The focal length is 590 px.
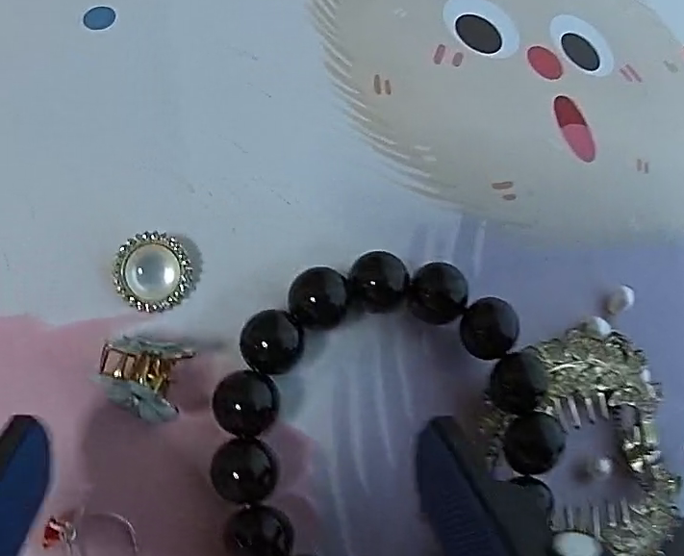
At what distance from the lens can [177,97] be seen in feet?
0.53

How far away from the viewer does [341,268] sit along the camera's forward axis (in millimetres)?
155

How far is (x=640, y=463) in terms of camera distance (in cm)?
14.8

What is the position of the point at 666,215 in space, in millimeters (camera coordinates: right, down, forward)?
(118, -21, 189)

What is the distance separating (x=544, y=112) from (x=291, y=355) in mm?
123

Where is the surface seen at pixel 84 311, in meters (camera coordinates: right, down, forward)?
(-0.063, 0.008, 0.136)

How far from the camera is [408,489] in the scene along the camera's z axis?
14.1cm

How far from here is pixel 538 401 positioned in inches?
5.29

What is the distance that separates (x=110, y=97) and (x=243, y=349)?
0.277ft

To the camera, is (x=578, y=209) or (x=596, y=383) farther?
(x=578, y=209)

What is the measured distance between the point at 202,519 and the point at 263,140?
0.10 m

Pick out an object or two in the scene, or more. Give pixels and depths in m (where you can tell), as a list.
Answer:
- small blue clip [139,375]: 0.127 m
- pearl brooch [159,271]: 0.141 m
- black bead bracelet [307,351]
- ring [106,543]

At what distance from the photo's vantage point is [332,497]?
0.14m

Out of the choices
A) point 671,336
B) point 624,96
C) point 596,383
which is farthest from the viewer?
point 624,96

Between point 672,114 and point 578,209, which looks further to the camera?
point 672,114

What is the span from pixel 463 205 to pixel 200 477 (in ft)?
0.34

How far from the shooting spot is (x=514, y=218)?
0.17 meters

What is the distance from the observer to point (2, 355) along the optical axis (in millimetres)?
128
